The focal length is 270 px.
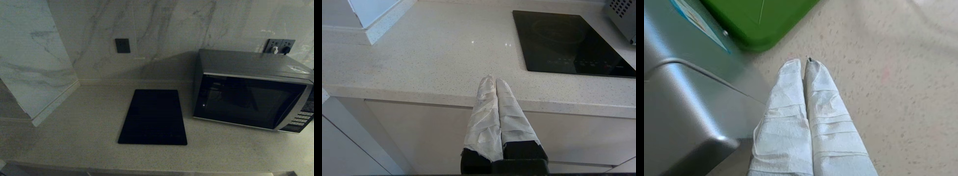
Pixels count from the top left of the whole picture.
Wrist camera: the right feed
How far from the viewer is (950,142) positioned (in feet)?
1.053

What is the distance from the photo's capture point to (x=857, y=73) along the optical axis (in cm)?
34.6

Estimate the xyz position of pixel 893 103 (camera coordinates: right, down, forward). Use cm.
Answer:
(11.1, 1.8, 33.5)

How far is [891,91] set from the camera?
33.7 centimetres

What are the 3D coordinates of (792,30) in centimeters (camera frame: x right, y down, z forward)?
(-1.2, -8.0, 36.6)

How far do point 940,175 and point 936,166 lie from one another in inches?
0.42

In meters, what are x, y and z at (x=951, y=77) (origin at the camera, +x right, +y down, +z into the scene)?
(0.176, -0.012, 0.330)

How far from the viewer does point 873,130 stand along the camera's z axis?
0.334 metres

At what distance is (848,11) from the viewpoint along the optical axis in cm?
36.0

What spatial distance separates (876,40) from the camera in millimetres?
348

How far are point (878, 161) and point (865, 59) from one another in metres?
0.126

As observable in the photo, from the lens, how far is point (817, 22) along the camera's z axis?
0.364 m

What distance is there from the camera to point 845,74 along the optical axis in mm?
348

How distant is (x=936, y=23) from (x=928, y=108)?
0.106 meters

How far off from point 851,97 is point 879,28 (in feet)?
0.317

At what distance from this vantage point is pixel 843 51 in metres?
0.353

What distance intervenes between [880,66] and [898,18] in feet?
0.217

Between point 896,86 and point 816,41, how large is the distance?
0.383 ft
